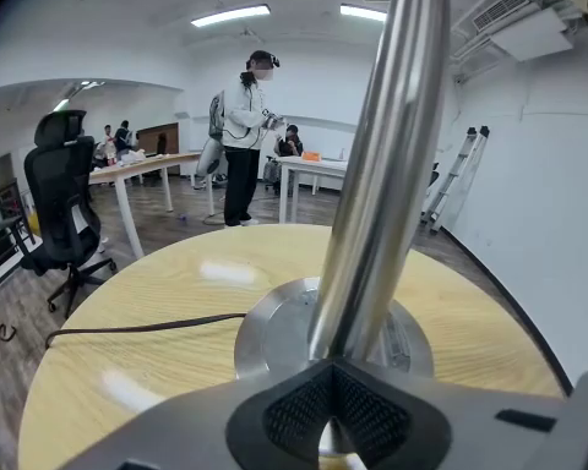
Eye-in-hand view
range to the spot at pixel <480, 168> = 1.93 meters
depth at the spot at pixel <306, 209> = 2.83 meters
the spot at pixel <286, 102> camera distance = 3.48 meters
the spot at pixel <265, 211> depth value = 2.65 meters
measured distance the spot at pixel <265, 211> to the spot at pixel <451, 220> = 3.03 meters
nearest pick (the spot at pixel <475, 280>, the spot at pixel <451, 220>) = the spot at pixel <475, 280>
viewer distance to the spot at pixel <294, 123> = 3.64 meters
